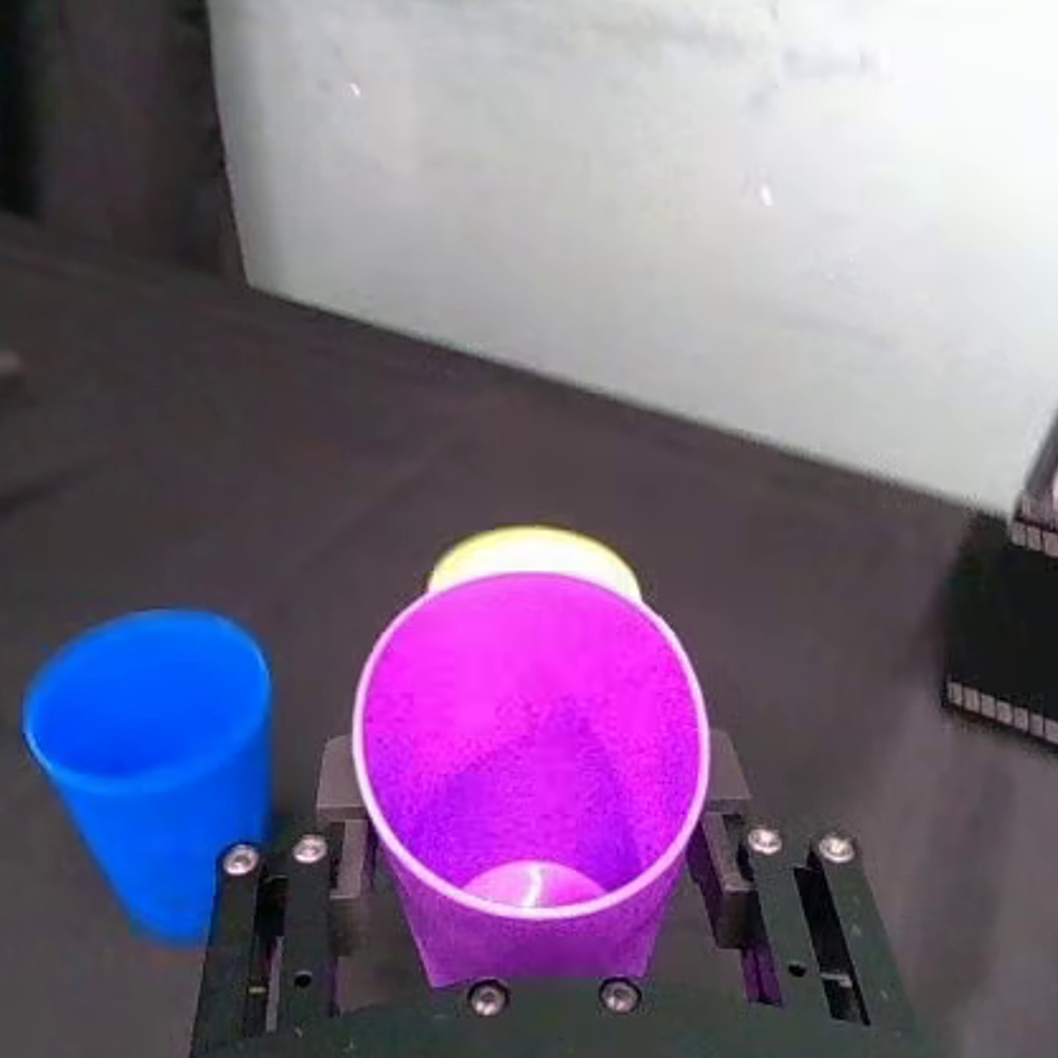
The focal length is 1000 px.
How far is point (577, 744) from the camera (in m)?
0.191
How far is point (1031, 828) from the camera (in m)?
0.325
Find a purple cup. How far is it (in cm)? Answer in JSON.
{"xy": [531, 721], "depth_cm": 19.1}
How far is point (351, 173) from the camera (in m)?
0.967
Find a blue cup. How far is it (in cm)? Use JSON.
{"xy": [145, 714], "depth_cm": 30.4}
